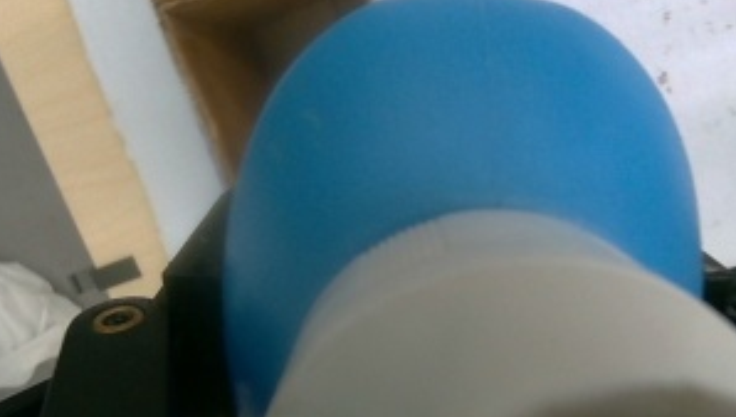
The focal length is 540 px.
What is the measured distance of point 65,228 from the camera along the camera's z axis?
1.178m

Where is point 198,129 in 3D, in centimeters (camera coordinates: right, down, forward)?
(-13.8, -6.5, 43.6)

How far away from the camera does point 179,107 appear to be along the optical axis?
1.422 ft

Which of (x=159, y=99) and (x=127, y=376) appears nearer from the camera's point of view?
(x=127, y=376)

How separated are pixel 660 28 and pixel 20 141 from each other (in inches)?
47.85

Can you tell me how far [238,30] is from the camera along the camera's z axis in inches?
14.45

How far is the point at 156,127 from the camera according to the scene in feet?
1.441

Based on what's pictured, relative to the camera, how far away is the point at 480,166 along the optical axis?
0.078 meters

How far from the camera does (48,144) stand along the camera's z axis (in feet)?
1.512

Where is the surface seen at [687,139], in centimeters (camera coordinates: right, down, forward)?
(24.5, -5.3, 40.8)

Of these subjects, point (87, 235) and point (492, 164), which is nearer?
point (492, 164)

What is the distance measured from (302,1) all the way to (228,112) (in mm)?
114

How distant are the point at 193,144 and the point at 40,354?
1.059 metres

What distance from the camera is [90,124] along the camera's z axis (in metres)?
0.451

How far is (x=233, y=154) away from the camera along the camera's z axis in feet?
0.931

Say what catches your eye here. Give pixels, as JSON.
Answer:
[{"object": "bottle", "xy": [460, 151]}]

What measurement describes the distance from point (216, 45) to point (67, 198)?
255 mm

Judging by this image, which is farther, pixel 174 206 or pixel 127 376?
pixel 174 206
